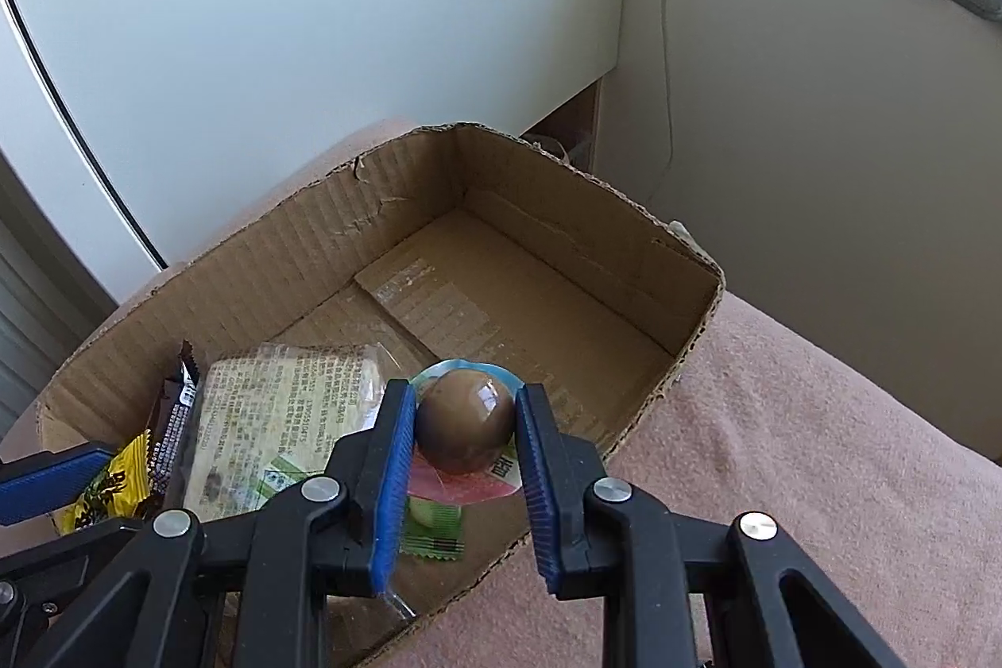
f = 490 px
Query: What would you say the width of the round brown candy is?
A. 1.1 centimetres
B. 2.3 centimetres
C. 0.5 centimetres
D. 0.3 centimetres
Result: B
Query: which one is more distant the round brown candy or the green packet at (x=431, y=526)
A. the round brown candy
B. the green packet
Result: B
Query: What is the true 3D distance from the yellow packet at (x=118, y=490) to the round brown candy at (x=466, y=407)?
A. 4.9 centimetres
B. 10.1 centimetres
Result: B
